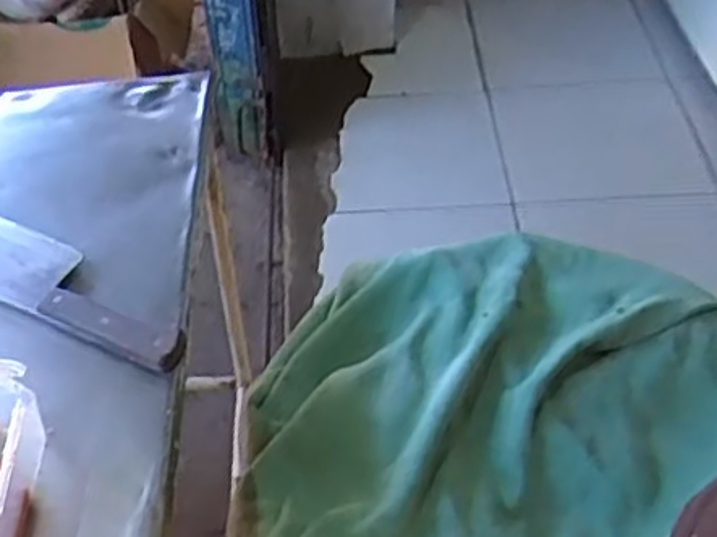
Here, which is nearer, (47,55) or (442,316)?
(442,316)

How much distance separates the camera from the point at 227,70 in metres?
1.726

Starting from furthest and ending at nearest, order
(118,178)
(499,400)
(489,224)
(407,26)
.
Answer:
(407,26) > (489,224) > (118,178) > (499,400)

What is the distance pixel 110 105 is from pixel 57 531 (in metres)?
0.501

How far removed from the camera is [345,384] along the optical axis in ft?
2.692

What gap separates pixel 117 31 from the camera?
1.751 m

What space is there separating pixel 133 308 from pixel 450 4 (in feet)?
4.769

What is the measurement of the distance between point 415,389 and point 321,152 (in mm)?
1156

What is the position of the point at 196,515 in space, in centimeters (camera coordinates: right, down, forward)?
(-23.1, 35.4, 128.9)

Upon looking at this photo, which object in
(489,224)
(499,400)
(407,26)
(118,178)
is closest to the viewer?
(499,400)

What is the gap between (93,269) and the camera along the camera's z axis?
785 mm

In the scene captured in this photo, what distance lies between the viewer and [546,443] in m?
0.787

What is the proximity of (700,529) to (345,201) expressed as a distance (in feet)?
4.827

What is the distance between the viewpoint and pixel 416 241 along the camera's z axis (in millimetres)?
1738

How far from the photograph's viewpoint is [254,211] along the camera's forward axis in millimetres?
1774

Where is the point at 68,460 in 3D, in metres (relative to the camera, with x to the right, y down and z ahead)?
(-0.213, 0.141, 0.655)

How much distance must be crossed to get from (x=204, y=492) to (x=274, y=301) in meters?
0.492

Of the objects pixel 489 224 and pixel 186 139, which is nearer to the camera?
pixel 186 139

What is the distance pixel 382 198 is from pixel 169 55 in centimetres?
53.0

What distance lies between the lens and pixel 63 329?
72.9cm

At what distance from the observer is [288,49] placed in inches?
76.65

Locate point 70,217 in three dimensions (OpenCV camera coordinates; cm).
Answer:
(-26.3, -4.7, 82.7)

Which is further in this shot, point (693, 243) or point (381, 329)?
point (693, 243)
